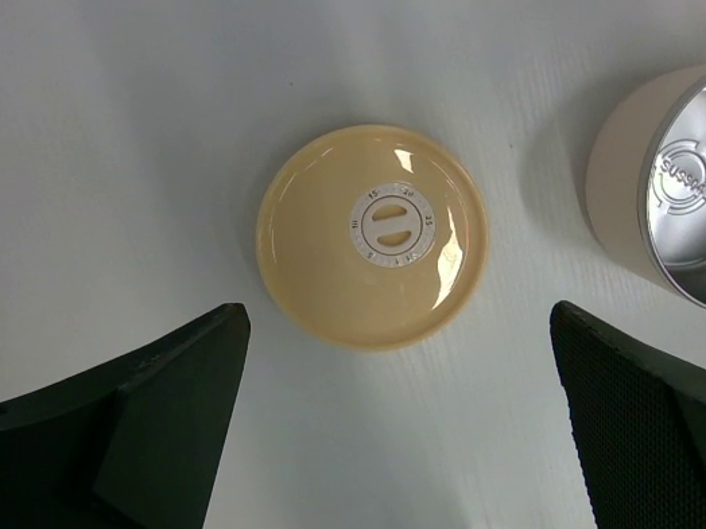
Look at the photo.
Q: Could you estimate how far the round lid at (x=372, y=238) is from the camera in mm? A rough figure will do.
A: 261
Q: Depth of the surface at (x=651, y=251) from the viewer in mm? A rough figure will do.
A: 218
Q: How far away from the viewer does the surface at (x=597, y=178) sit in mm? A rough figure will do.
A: 252
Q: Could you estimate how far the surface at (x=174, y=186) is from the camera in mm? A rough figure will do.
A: 260
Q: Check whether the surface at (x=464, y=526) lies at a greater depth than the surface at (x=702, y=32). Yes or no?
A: Yes
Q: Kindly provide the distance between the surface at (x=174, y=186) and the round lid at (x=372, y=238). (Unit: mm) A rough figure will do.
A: 99
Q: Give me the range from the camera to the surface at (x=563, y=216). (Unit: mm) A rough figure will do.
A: 272
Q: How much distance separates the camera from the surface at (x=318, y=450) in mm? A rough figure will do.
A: 298
